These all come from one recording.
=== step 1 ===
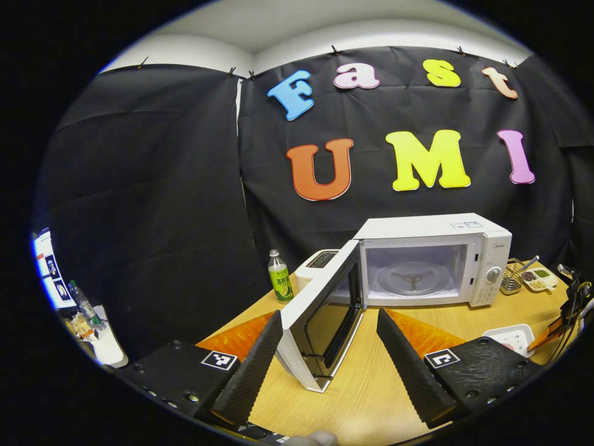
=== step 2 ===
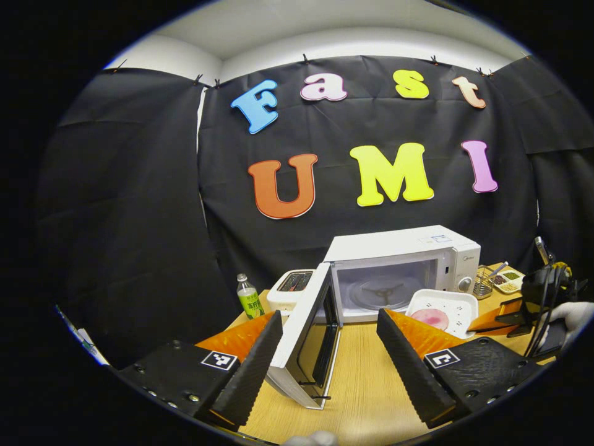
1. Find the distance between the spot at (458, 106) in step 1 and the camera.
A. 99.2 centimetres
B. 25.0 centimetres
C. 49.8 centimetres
C
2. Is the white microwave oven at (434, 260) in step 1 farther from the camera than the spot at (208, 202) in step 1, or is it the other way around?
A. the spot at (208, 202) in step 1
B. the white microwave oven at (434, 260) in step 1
A
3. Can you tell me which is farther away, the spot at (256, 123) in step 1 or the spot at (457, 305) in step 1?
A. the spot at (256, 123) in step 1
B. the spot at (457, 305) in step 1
A
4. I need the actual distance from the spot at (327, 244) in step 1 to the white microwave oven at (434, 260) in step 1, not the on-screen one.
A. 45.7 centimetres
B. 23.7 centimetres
A
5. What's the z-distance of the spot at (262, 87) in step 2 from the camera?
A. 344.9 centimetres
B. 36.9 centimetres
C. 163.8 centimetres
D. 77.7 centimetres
D
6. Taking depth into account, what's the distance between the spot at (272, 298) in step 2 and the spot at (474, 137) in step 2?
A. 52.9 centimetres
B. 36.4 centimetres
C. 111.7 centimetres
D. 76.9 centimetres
C
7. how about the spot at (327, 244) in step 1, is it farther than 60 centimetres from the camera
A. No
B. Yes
B
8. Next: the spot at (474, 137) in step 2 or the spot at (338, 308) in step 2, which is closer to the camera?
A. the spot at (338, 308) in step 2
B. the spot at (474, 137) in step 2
A
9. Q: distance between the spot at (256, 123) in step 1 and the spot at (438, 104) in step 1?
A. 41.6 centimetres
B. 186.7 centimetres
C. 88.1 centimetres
C
